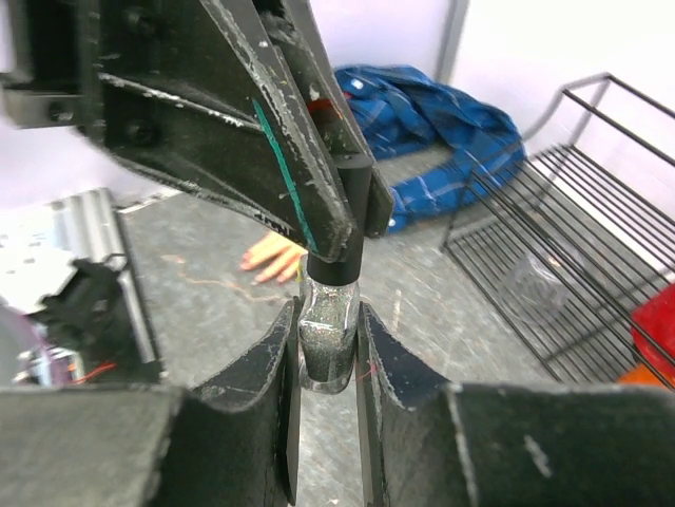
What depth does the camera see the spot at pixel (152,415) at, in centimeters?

3.3 cm.

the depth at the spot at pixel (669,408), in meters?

0.035 m.

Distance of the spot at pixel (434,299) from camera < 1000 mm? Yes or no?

Yes.

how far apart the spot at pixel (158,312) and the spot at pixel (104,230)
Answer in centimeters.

19.3 cm.

